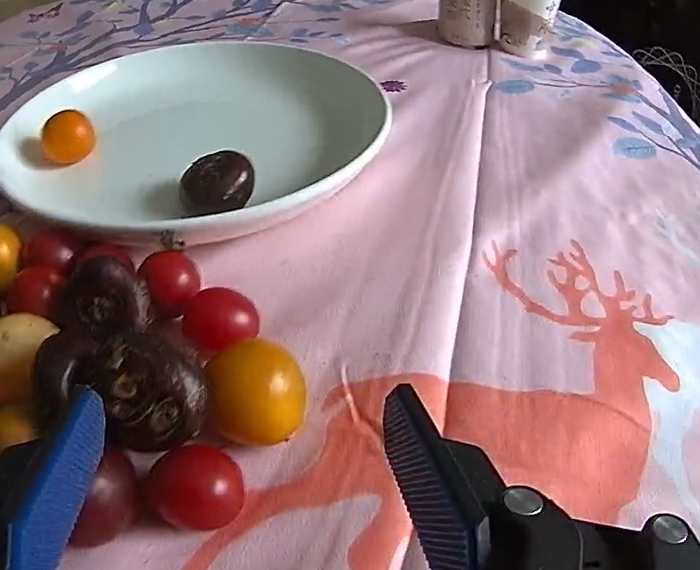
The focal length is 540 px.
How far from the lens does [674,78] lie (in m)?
1.130

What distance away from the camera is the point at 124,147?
1.112ft

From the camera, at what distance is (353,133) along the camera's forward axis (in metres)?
0.333

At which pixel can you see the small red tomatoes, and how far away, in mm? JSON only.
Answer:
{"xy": [219, 316], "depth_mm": 210}

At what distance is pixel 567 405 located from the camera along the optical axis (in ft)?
0.683

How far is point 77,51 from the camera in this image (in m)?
0.507

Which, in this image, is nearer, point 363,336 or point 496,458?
point 496,458

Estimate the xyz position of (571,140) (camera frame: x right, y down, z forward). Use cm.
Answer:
(16.9, -10.3, 37.1)

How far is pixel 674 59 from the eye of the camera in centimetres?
110.2

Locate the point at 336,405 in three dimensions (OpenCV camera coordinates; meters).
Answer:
(-0.004, 0.046, 0.205)

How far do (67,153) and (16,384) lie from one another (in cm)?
19.1

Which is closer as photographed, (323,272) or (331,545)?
(331,545)

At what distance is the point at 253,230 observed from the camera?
0.843 ft

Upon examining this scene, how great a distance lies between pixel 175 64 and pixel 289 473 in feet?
1.147

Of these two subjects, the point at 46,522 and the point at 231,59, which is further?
the point at 231,59

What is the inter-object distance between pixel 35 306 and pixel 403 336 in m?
0.160

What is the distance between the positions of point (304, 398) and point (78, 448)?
10.2 cm

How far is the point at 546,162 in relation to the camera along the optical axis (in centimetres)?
34.6
